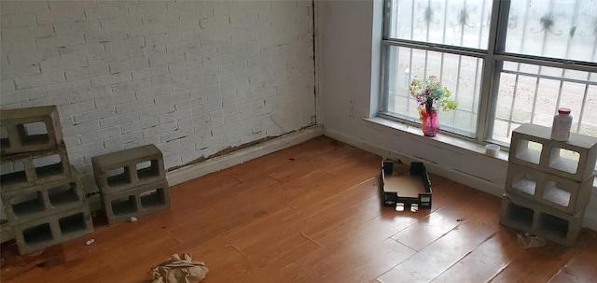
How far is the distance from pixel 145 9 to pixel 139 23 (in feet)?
0.31

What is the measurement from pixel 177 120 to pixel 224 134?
15.6 inches

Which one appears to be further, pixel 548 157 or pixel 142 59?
pixel 142 59

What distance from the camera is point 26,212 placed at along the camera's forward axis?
2.57 m

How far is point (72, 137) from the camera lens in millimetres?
2812

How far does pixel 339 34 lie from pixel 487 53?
3.90ft

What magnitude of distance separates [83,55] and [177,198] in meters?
1.04

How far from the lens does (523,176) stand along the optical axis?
2.70m

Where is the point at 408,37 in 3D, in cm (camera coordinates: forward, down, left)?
(337, -73, -77)

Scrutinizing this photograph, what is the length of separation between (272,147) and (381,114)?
89 centimetres

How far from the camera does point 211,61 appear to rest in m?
3.25

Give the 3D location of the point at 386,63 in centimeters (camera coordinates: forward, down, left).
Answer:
(353, -58, -65)

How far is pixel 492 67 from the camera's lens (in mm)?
2881

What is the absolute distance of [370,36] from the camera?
11.3 ft

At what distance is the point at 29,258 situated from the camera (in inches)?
98.3

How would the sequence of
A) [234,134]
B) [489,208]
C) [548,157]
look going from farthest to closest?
[234,134] > [489,208] > [548,157]

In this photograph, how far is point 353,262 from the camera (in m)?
2.38

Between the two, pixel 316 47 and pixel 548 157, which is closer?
pixel 548 157

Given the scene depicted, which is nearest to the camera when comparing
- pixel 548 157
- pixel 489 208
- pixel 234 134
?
pixel 548 157

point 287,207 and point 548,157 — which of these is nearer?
point 548,157

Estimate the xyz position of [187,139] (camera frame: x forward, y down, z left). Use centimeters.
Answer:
(330, -1, 77)

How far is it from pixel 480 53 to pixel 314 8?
4.53 ft

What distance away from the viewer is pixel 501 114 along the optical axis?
297cm
